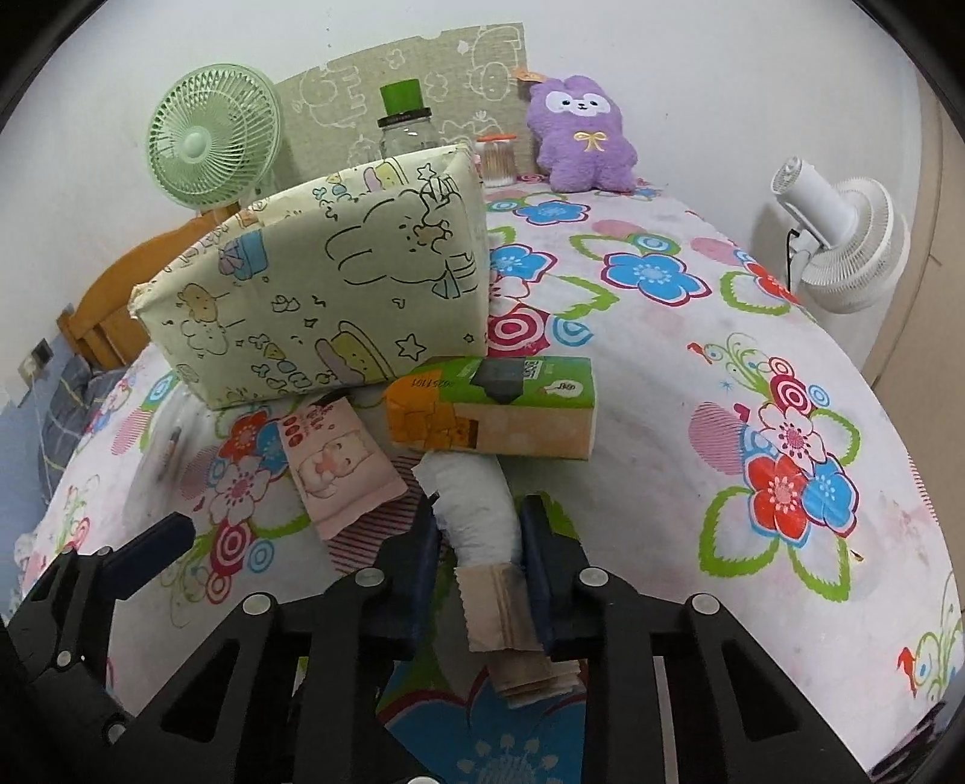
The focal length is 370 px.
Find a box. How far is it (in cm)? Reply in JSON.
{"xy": [534, 406], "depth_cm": 11.4}
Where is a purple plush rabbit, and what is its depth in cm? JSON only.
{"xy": [584, 151], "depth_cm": 37.3}
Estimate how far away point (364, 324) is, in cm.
16.1
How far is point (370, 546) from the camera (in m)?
0.132
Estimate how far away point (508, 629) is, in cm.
8.6
